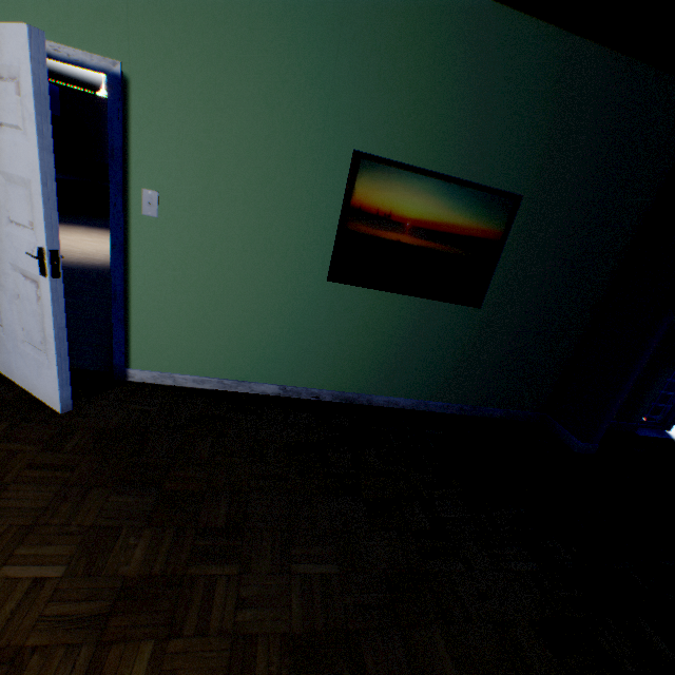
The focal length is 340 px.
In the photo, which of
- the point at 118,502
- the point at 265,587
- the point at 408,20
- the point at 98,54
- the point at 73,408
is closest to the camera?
the point at 265,587

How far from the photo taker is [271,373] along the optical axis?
308 centimetres

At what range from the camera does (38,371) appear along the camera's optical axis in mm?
2357

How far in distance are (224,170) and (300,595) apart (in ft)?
8.63

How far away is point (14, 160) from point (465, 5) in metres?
2.96

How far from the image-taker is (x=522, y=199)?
9.25 feet

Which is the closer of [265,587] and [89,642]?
[89,642]

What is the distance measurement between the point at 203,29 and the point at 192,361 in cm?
232

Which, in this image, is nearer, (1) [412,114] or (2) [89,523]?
(2) [89,523]

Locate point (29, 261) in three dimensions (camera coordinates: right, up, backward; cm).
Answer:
(-190, 47, -207)

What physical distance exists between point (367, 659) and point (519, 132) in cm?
343

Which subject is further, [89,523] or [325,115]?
[325,115]

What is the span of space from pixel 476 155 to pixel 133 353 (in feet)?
10.5

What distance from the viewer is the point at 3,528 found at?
1.60 meters

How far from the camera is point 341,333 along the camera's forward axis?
3.04 m

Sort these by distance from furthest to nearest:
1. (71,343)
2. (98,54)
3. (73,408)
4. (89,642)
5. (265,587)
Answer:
1. (71,343)
2. (73,408)
3. (98,54)
4. (265,587)
5. (89,642)

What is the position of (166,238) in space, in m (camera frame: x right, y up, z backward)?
(-1.28, 0.74, -2.52)

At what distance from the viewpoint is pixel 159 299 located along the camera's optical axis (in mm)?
2682

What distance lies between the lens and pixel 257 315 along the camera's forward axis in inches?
112

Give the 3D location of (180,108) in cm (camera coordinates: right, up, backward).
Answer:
(-104, 152, -224)

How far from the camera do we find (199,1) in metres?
2.05

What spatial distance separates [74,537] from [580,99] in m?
4.31

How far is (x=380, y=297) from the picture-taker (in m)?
2.96
